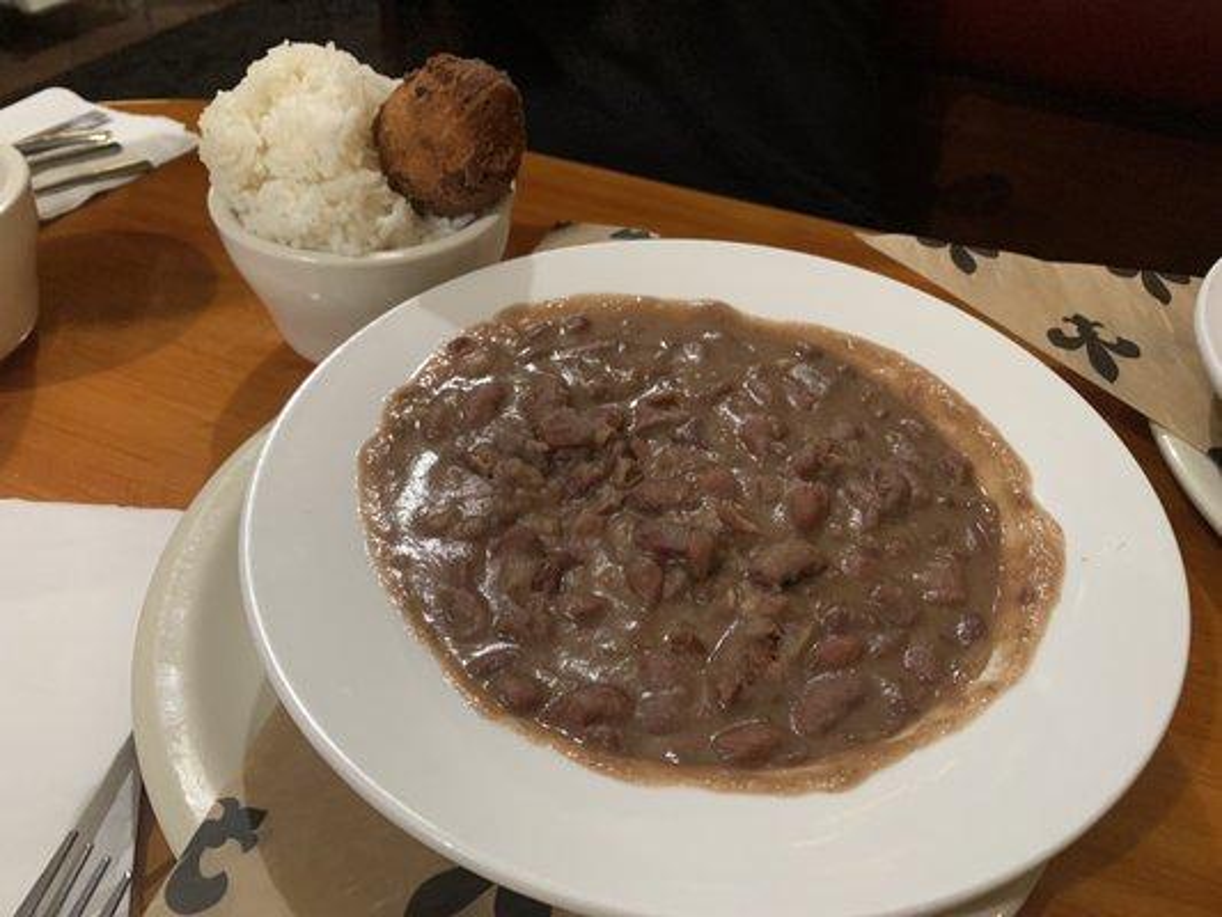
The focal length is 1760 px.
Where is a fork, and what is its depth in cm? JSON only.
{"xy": [63, 131], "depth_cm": 69.7}
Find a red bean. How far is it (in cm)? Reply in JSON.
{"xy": [590, 707], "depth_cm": 45.6}
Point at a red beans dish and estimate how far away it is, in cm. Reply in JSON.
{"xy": [705, 537], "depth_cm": 49.2}
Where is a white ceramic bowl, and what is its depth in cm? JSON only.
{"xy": [351, 280], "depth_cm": 56.7}
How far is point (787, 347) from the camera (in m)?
0.572
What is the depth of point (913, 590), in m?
0.496
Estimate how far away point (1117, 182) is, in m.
0.931
